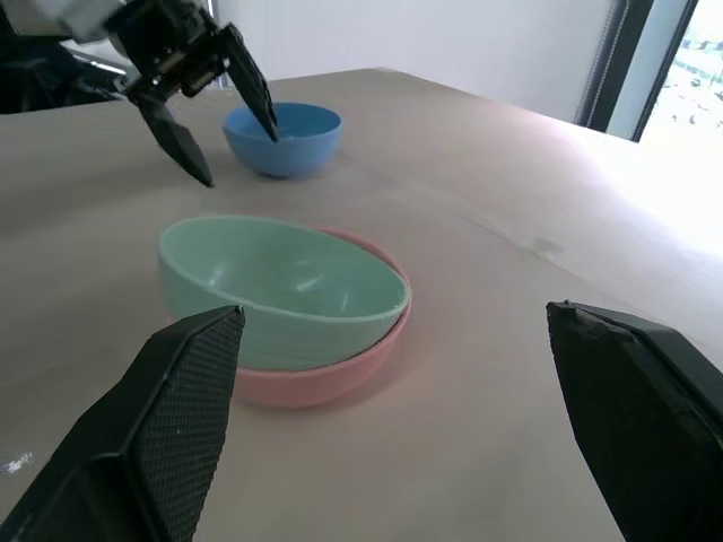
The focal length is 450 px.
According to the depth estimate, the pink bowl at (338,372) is two hundred twenty millimetres from the camera.
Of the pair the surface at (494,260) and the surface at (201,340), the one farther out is the surface at (494,260).
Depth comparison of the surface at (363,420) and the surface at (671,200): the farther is the surface at (671,200).
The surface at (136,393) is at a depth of sixty-four millimetres.
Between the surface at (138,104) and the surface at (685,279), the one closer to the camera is the surface at (138,104).
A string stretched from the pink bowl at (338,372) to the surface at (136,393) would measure one hundred sixty-one millimetres.
